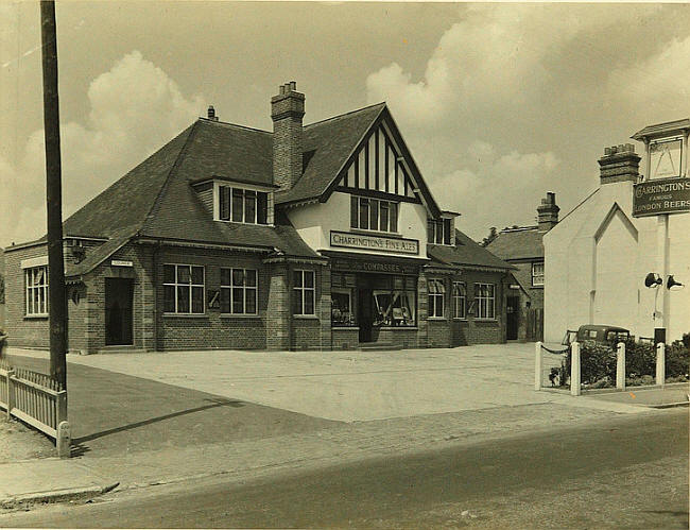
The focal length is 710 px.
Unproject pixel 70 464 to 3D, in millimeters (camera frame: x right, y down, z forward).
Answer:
(-3542, 2576, 9164)

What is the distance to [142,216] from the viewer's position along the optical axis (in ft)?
84.9

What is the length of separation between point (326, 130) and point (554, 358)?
14818 millimetres

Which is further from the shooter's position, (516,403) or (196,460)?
(516,403)

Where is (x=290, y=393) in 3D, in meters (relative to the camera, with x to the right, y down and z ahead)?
(-1.23, 2.89, 16.00)

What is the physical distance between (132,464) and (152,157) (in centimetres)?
2450

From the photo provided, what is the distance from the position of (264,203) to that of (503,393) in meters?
15.3

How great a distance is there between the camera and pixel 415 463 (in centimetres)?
935

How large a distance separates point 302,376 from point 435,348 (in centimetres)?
1506

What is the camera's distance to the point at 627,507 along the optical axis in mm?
6891

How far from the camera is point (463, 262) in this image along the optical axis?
37.1 meters

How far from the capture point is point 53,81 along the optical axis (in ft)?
32.8

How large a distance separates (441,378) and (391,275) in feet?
40.6

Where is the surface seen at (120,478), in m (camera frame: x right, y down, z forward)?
(-2.72, 2.59, 8.61)

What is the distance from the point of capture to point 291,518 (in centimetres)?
657

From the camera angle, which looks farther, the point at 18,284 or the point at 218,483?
the point at 18,284

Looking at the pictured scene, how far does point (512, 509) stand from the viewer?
6.77 meters

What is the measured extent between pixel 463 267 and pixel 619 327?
9470 millimetres

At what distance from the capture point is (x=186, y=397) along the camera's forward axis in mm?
14422

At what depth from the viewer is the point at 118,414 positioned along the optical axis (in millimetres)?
12242

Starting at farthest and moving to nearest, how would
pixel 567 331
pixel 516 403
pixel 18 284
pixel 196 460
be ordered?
pixel 567 331, pixel 18 284, pixel 516 403, pixel 196 460

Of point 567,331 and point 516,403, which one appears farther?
point 567,331

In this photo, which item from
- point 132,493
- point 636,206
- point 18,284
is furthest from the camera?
point 18,284
